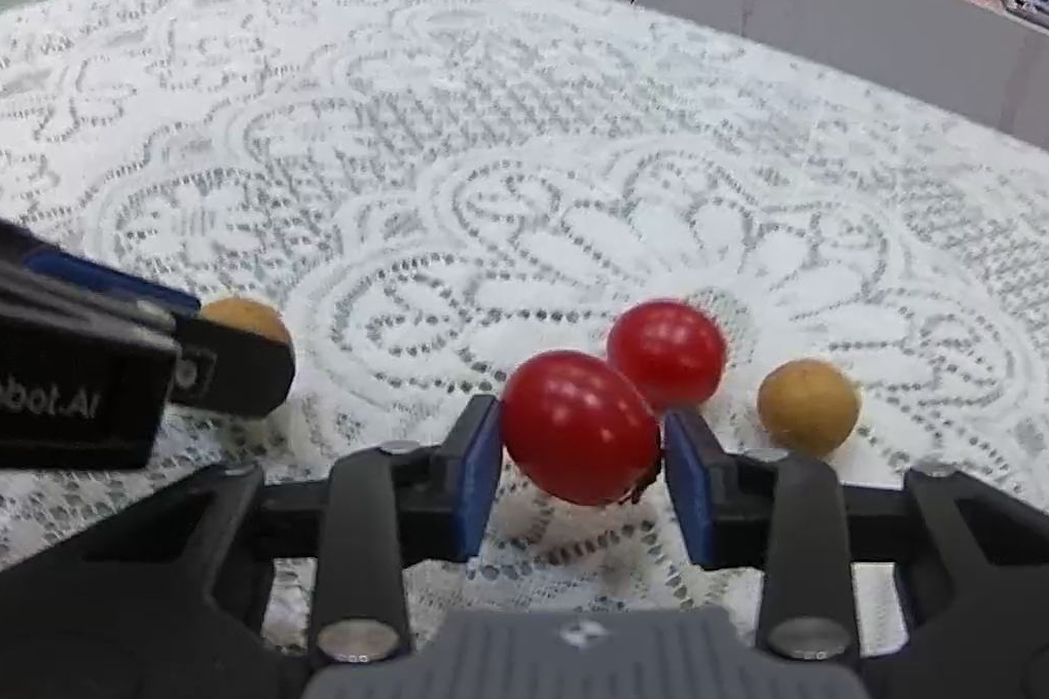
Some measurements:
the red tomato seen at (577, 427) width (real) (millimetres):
32
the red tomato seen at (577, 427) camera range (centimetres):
13
